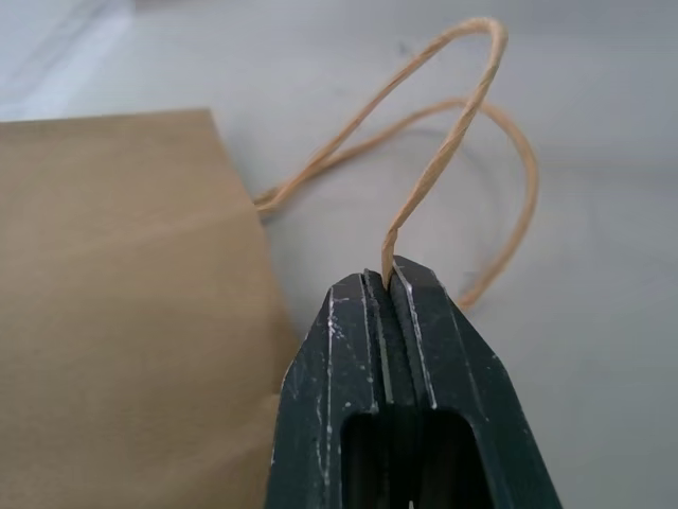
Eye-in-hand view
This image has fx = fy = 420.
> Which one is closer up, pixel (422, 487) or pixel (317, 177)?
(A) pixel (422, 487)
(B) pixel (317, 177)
(A)
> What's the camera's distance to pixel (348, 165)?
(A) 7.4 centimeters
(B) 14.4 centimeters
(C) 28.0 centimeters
(B)
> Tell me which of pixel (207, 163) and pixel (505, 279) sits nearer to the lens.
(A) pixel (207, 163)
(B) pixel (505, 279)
(B)
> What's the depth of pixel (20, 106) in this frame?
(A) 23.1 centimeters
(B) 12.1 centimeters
(A)
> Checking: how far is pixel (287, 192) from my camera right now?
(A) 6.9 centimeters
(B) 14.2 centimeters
(B)
